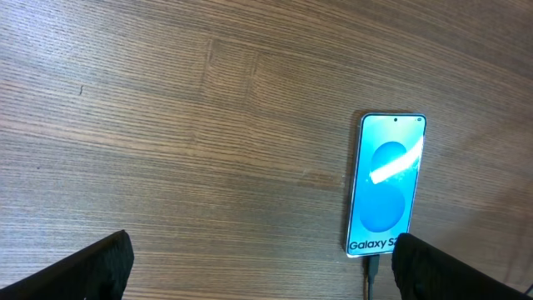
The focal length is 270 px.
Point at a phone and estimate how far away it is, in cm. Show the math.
Pixel: (393, 132)
Endpoints: (374, 254), (394, 113)
Size in the image = √((394 - 374)² + (254 - 113)²) = 142 px
Actual size ≈ 14.4 cm
Distance from the camera = focal length × actual size / size in the image = 270 × 14.4 / 142 = 27.4 cm
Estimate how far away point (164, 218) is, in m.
0.23
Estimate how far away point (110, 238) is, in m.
0.08
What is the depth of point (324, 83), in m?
0.23
